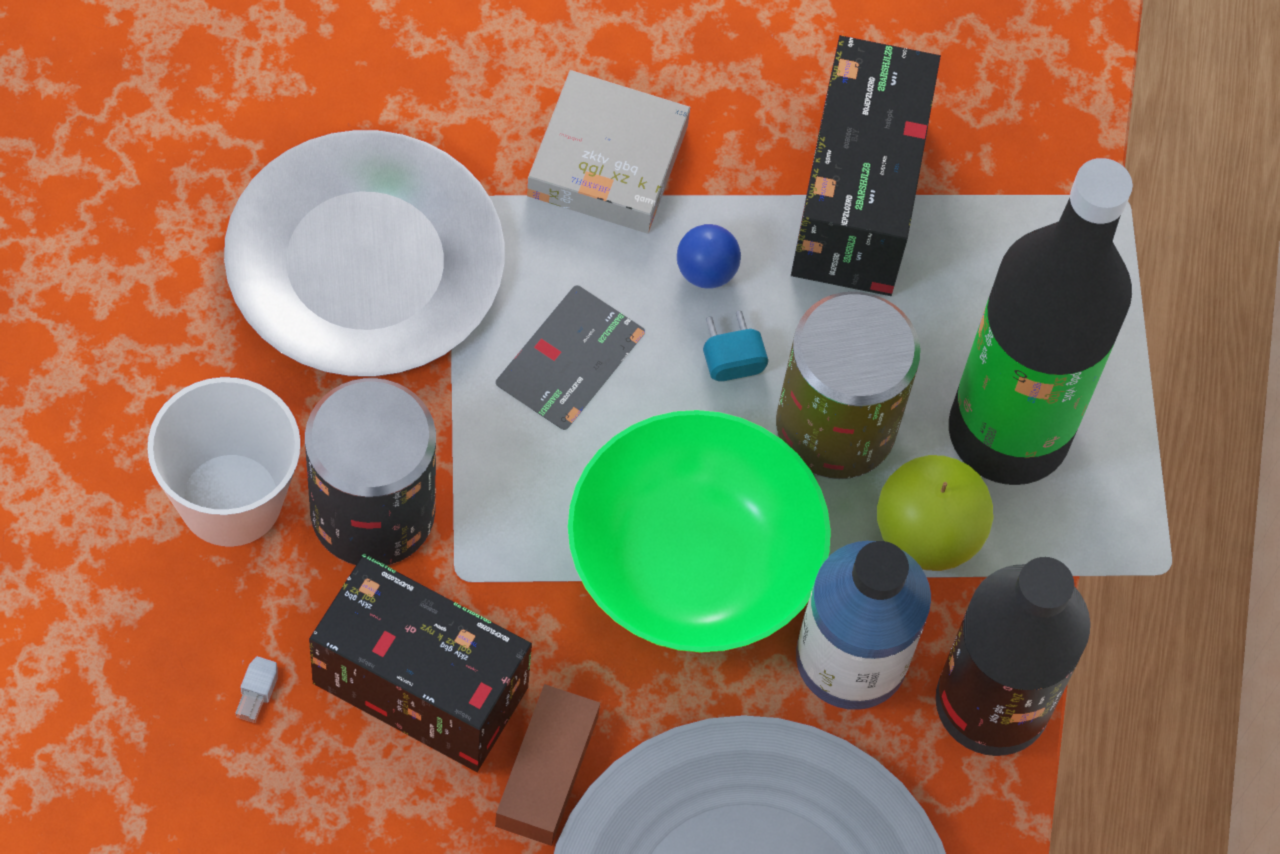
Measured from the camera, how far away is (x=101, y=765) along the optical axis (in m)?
1.85

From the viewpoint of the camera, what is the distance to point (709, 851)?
1851mm

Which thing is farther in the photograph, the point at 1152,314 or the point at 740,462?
the point at 1152,314

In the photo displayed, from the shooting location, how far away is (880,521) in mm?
1912

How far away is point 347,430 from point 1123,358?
498 millimetres

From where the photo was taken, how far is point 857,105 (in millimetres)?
1987

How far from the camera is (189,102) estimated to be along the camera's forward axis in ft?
6.71

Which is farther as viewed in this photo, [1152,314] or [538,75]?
[1152,314]

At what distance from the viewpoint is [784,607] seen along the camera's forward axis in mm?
1893

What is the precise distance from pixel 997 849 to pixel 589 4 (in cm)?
61.2

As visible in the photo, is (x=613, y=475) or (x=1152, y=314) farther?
(x=1152, y=314)

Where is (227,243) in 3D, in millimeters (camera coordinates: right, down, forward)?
(-252, -112, 1986)

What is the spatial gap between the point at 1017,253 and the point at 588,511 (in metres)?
0.30

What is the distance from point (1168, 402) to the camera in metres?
2.87

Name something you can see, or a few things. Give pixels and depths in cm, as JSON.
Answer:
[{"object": "can", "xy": [847, 383], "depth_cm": 186.5}, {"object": "plug", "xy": [734, 352], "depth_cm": 196.8}]

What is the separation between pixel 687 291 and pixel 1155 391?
3.179 feet

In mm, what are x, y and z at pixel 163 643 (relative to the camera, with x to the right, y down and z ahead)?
(-277, 126, 1889)

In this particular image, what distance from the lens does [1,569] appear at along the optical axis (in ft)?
6.24
